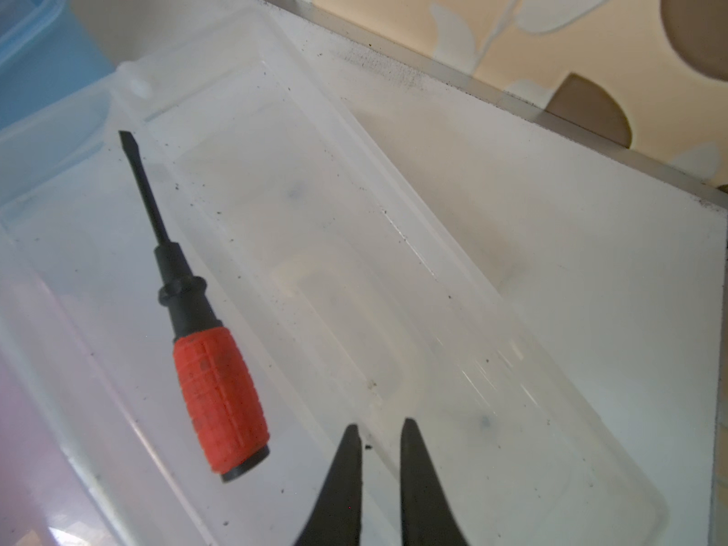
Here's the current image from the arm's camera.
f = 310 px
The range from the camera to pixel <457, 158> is 0.269 metres.
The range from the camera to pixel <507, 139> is 0.280 metres.
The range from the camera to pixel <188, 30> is 0.265 metres.
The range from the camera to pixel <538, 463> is 0.210 metres.
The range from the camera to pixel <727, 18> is 0.196 metres.
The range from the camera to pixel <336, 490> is 0.069 metres.
